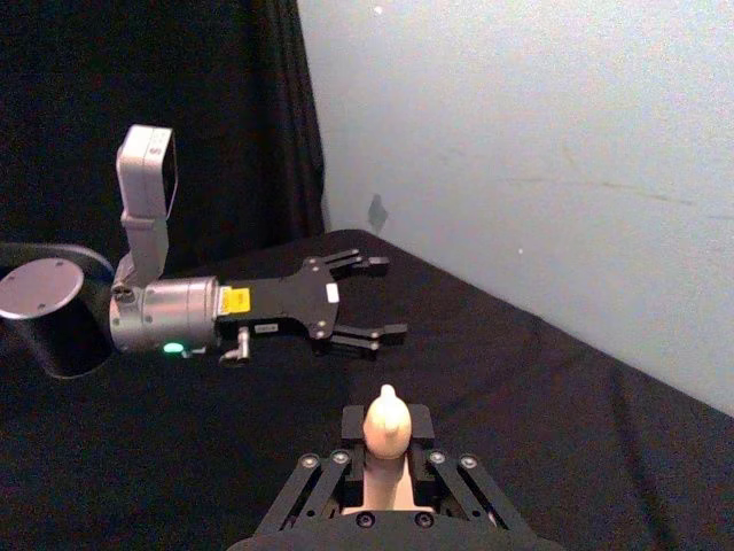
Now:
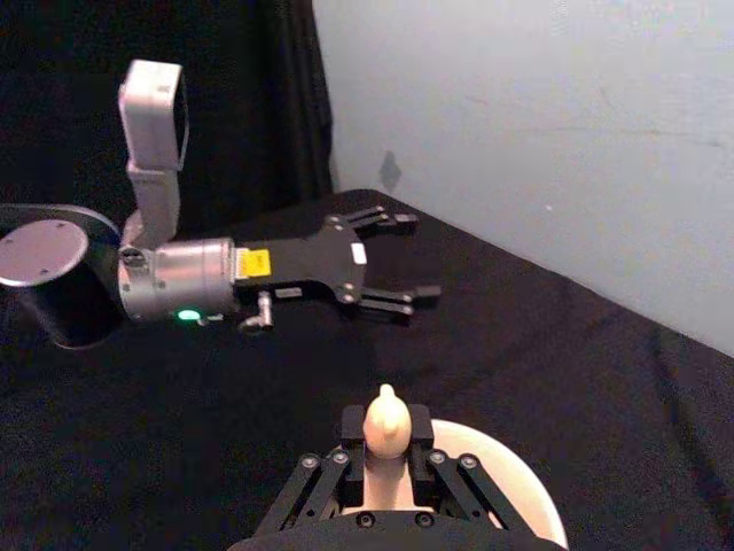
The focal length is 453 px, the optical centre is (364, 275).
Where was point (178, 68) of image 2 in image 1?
[170, 132]
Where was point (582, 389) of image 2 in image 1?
[545, 422]
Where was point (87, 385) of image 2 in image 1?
[75, 414]
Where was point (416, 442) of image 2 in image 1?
on the gripper
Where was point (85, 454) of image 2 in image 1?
[69, 480]
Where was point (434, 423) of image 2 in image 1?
hidden
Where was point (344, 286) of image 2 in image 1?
[317, 323]
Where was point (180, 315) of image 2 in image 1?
[165, 347]
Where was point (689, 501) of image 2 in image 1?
[637, 527]
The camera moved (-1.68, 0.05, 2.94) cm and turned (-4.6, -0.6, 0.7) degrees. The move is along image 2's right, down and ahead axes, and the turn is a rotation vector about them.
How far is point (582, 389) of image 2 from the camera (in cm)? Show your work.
Match in image 1: (545, 422)
Lens distortion: small
Without the rotation = (545, 422) rotated by (4.6, 0.6, -0.7) degrees = (548, 381)
Disparity in x = 548 - 582 = -34 px
Pixels from centre = 548 - 364 = 184 px
Depth = (focal length · move right - pixels from centre · move ahead) / disparity = (453 · (-1.68) - 184 · 2.94) / (-34) = (-761.04 - 540.96) / (-34) = -1302 / (-34) = 38.3 cm
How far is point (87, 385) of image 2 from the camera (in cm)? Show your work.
Match in image 1: (75, 414)
Lens distortion: small
Without the rotation = (75, 414) rotated by (4.6, 0.6, -0.7) degrees = (89, 378)
Disparity in y = 378 - 385 = -7 px, too small to triangulate
Estimated depth ≈ 43.0 cm
